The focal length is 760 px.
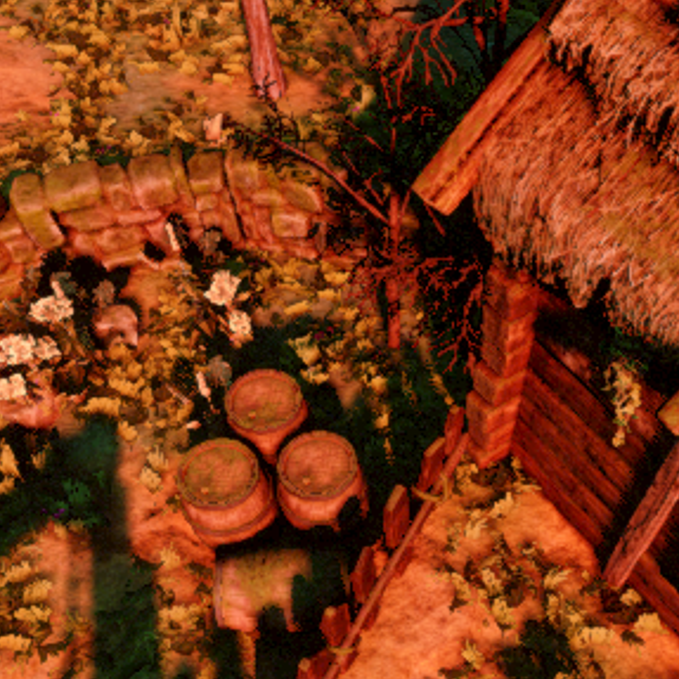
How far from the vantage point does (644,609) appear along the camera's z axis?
6205 millimetres

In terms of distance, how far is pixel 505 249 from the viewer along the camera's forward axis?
4.98 meters

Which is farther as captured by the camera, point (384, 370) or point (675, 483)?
point (384, 370)

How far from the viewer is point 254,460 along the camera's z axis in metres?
6.32

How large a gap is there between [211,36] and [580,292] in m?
9.23

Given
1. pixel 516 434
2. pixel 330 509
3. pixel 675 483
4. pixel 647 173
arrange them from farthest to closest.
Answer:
pixel 516 434 > pixel 330 509 > pixel 675 483 > pixel 647 173

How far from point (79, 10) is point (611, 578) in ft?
35.6

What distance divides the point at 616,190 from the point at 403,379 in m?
4.02

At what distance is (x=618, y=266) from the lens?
406 centimetres

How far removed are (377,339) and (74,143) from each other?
16.1 ft

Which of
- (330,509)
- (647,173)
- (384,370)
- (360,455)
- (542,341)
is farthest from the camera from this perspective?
(384,370)

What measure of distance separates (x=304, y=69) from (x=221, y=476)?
23.2 ft

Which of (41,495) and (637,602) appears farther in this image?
(41,495)

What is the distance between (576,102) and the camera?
441cm

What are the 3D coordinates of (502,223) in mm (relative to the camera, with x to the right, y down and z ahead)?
(1048, -707, 4830)

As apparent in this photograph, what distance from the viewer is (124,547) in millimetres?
7029

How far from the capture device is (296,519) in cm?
632

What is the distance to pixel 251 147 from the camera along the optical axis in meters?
8.53

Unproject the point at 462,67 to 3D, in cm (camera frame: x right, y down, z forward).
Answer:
(183, -373, 1129)

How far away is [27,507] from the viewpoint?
24.1 feet

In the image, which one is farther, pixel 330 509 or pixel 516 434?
pixel 516 434

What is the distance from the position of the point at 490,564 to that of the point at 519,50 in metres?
4.20

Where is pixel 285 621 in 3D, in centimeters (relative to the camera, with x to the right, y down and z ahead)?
(-42, 225, 594)
